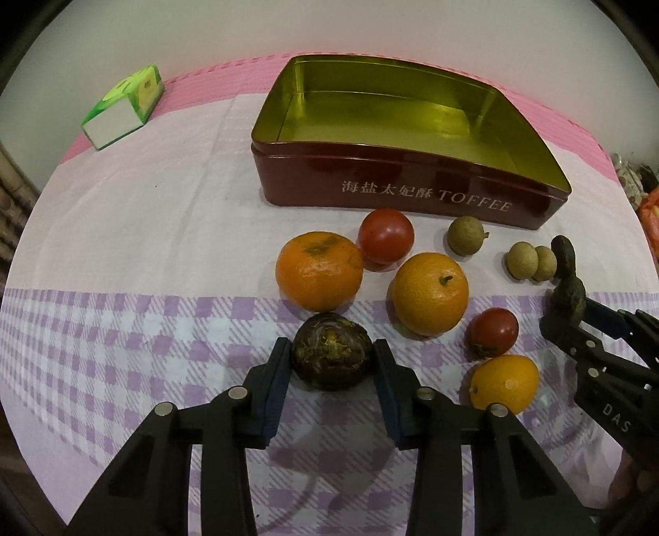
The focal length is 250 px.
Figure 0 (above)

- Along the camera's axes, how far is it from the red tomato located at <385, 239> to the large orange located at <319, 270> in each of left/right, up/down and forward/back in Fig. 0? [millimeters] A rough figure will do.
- 33 mm left; 17 mm down; 22 mm back
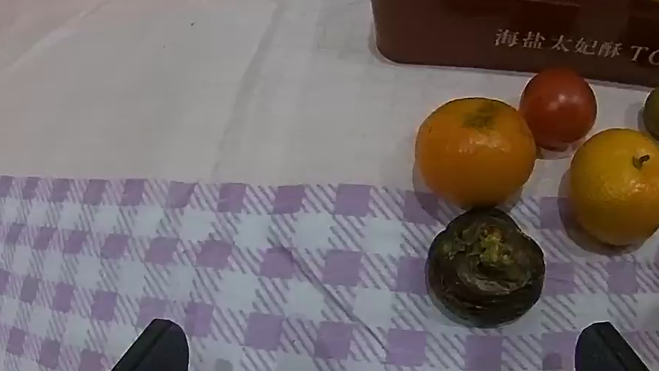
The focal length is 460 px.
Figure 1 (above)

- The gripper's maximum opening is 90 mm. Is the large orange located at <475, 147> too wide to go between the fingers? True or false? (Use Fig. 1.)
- false
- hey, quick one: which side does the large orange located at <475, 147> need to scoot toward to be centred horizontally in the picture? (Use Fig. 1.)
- left
